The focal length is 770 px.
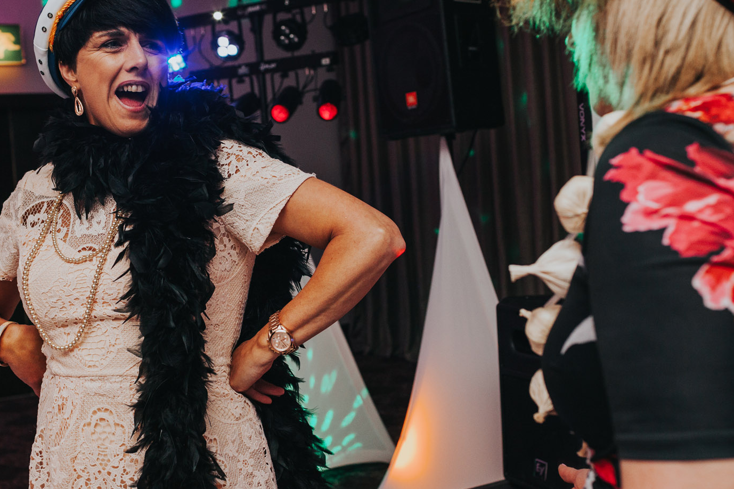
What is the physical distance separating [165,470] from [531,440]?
1358 mm

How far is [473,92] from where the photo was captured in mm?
2989

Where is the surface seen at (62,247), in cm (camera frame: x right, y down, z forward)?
(-44, 1, 112)

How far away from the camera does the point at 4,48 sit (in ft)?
16.2

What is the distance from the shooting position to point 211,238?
3.71 feet

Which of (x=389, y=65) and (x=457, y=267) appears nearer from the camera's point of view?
(x=457, y=267)

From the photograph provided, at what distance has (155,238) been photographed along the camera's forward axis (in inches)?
43.5

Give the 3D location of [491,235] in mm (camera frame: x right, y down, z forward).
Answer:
(736, -52, 4592)

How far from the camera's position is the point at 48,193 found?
3.93 ft

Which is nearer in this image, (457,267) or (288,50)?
(457,267)

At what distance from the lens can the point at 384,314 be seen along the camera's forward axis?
5473 millimetres

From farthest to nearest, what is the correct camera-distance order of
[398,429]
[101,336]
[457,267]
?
[398,429] → [457,267] → [101,336]

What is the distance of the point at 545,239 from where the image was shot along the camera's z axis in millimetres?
4189

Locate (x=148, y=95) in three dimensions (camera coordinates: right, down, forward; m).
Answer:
(-0.34, -0.23, 1.20)

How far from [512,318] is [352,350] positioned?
11.7ft

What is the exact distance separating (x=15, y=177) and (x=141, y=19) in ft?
14.6

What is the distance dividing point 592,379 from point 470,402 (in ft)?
6.75

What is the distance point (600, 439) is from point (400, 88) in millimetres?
2605

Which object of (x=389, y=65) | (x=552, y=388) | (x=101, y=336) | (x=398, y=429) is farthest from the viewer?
(x=398, y=429)

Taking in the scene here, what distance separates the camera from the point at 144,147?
3.88 ft

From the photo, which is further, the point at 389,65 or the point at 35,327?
the point at 389,65

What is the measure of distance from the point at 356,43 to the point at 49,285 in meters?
3.45

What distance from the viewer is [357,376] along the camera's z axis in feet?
10.8
